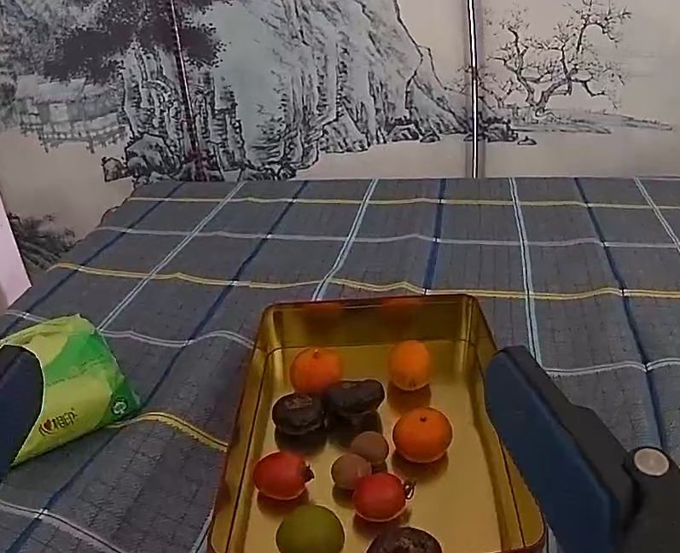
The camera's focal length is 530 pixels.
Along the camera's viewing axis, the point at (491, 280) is 52.7 cm out.
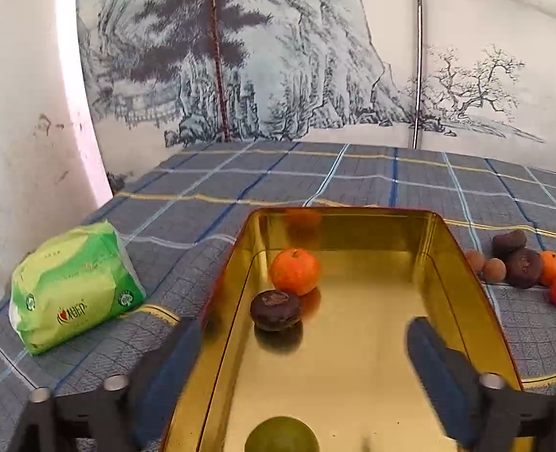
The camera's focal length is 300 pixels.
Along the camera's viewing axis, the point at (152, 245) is 32.9 cm out.
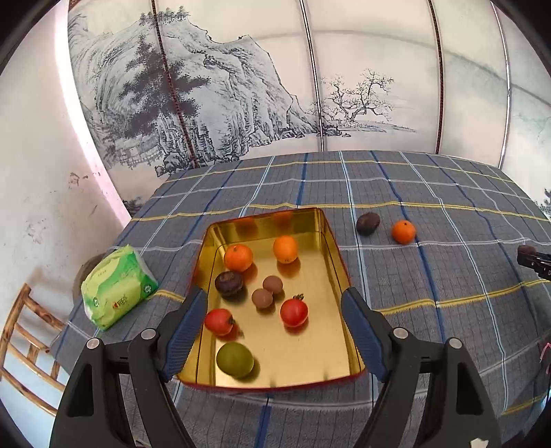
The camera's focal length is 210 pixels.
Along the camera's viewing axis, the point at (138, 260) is 28.6 cm out.
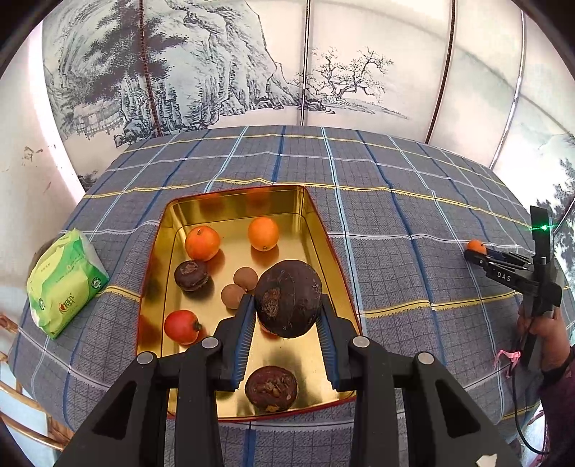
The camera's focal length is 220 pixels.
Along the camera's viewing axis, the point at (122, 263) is 21.5 cm out.
